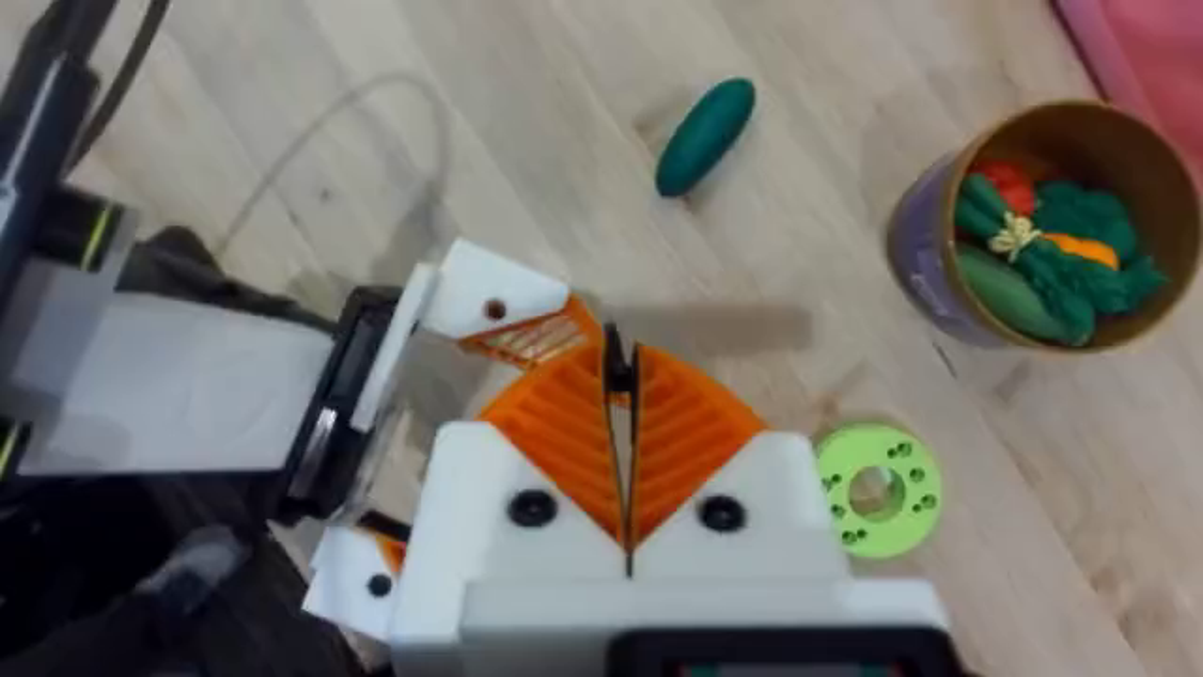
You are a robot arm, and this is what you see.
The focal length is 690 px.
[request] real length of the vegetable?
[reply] 3.6 inches
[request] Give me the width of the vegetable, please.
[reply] 1.3 inches
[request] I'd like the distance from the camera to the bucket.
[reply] 16.0 inches
